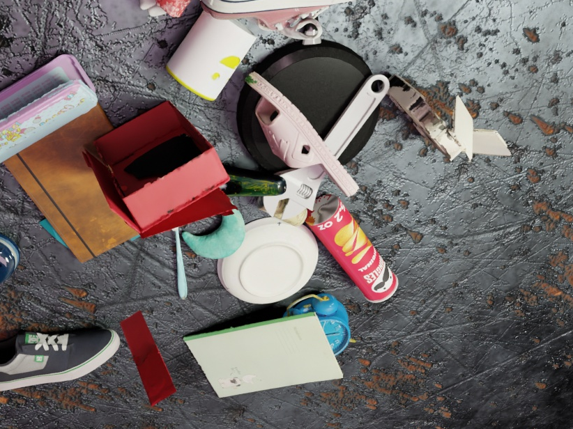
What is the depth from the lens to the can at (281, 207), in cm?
105.2
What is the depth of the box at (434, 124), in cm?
94.3
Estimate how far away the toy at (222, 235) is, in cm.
105.4
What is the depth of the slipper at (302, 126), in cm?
91.5
